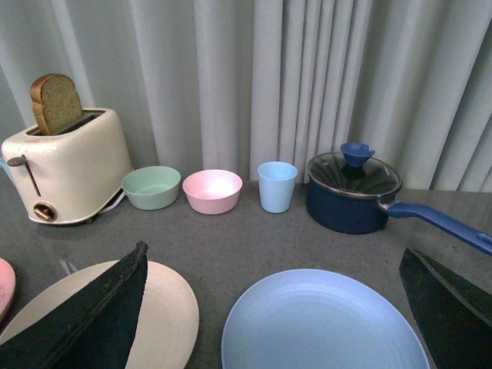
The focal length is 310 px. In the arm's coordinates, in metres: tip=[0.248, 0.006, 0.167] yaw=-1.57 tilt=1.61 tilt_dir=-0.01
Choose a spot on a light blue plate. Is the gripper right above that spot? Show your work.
Light blue plate: pixel (323, 324)
Where the gripper would land: below the image
Error right in the image ≈ 0.082 m
Error up in the image ≈ 0.182 m
Image right, in the arm's axes = (cos(yaw), sin(yaw)) = (cos(-1.57), sin(-1.57)) = (0.001, -1.000)
Image up, in the arm's axes = (-sin(yaw), cos(yaw)) = (1.000, 0.001)
Move = error right · image right + error up · image up = 0.082 · (0.001, -1.000) + 0.182 · (1.000, 0.001) = (0.182, -0.082) m
Goal = tip + move = (0.248, 0.006) + (0.182, -0.082) = (0.430, -0.076) m
Length of the move = √(0.182² + (-0.082)²) = 0.200 m
Lined up (within 0.02 m)? 0.200 ≥ 0.02, so no
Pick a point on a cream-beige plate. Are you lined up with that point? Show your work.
Cream-beige plate: pixel (162, 311)
Where the gripper would land: below the image
Error right in the image ≈ -0.120 m
Error up in the image ≈ 0.191 m
Image right, in the arm's axes = (cos(yaw), sin(yaw)) = (cos(-1.57), sin(-1.57)) = (0.001, -1.000)
Image up, in the arm's axes = (-sin(yaw), cos(yaw)) = (1.000, 0.001)
Move = error right · image right + error up · image up = -0.120 · (0.001, -1.000) + 0.191 · (1.000, 0.001) = (0.191, 0.120) m
Goal = tip + move = (0.248, 0.006) + (0.191, 0.120) = (0.439, 0.126) m
Length of the move = √(0.191² + 0.120²) = 0.226 m
Lined up (within 0.02 m)? 0.226 ≥ 0.02, so no
